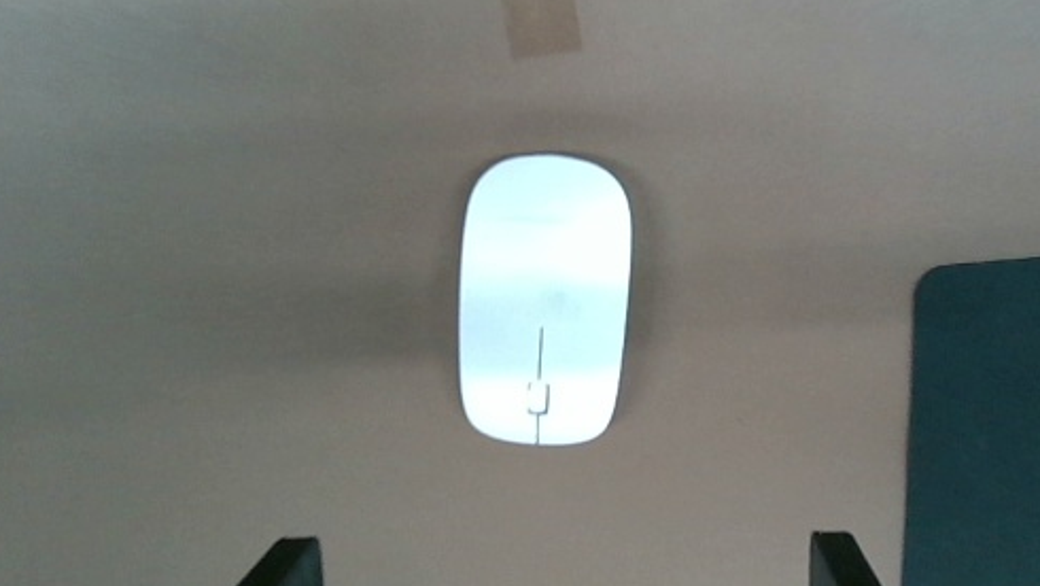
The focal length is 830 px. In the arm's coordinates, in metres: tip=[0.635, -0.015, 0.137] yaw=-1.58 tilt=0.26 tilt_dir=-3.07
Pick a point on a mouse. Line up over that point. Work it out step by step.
Mouse: at (546, 240)
Spot straight below the gripper: (583, 288)
Gap right in the image ≈ -0.012 m
Gap up in the image ≈ 0.017 m
Image right, in the arm's axes = (cos(yaw), sin(yaw)) = (cos(-1.58), sin(-1.58)) = (-0.009, -1.000)
Image up, in the arm's axes = (-sin(yaw), cos(yaw)) = (1.000, -0.009)
Move = gap right × image right + gap up × image up = -0.012 × (-0.009, -1.000) + 0.017 × (1.000, -0.009) = (0.017, 0.012) m
Goal = tip + move = (0.635, -0.015) + (0.017, 0.012) = (0.652, -0.003) m
Length of the move = √(0.017² + 0.012²) = 0.021 m
Already lined up (within 0.02 m)? 0.021 ≥ 0.02, so no
